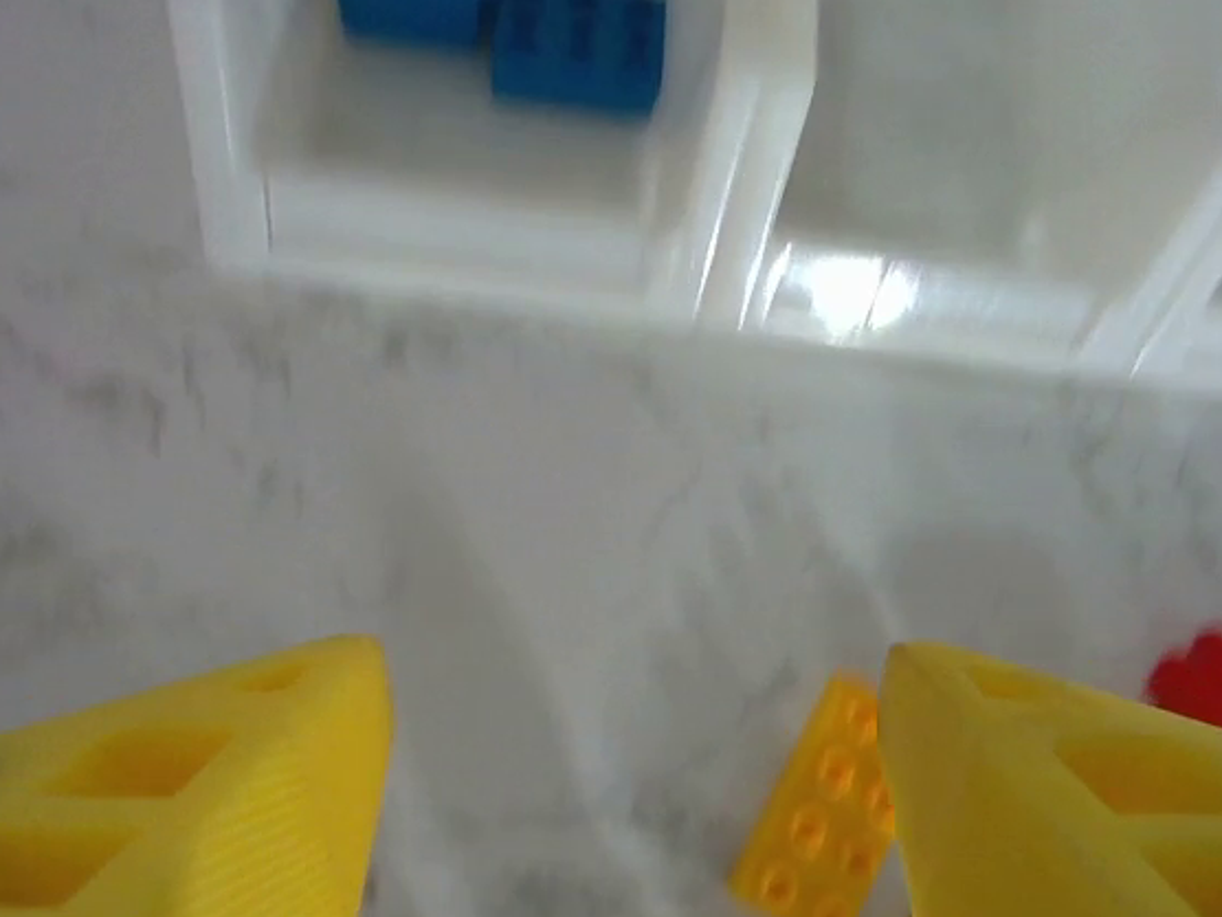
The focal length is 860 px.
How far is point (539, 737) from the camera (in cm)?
22.4
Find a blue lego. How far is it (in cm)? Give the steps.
Pixel: (579, 38)
Edges: (495, 26), (662, 52)
Apparent size = √((662 − 495)² + (52 − 26)²) = 169 px
Real size ≈ 4.7 cm
Distance = focal length × real size ÷ apparent size = 860 × 4.7 ÷ 169 = 23.9 cm
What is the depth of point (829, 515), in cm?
25.0
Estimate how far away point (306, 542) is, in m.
0.223
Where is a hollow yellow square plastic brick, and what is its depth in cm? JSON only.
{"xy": [809, 867], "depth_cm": 21.8}
